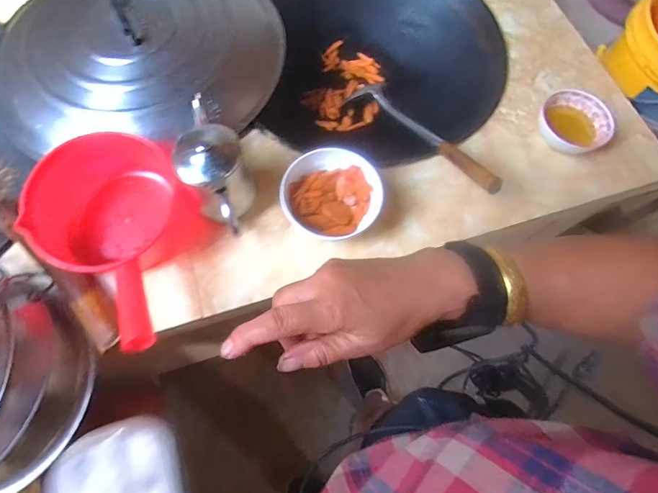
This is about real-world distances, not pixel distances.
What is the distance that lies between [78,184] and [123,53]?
0.253 metres

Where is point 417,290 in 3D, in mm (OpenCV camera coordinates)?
(62, 30, 291)

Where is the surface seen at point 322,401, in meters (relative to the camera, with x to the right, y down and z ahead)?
(-0.023, 0.468, 1.291)

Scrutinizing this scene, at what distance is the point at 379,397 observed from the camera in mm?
1187

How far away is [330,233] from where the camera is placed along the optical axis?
0.583m

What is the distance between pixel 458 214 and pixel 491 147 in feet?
0.453

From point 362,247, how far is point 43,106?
544 mm

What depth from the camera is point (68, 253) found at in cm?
56.0

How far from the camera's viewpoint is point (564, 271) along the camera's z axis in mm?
303

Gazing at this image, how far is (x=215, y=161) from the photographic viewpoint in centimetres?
50.3

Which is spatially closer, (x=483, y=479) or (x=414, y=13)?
(x=483, y=479)

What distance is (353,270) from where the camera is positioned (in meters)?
0.289

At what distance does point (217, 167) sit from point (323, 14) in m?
0.609

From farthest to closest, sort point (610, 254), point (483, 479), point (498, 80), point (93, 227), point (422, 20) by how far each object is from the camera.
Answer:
point (422, 20) > point (498, 80) > point (93, 227) > point (610, 254) > point (483, 479)

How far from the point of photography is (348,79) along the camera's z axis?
0.889m

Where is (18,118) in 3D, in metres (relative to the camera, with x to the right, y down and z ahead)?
(-0.486, -0.201, 0.613)

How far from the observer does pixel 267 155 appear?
638mm

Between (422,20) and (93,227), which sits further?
(422,20)

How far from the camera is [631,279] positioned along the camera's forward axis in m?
0.289

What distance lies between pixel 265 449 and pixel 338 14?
1218 millimetres

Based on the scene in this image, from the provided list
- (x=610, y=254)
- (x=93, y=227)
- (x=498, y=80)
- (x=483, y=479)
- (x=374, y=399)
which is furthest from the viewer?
(x=374, y=399)

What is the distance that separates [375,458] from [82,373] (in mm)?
391

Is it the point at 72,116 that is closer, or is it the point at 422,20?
the point at 72,116
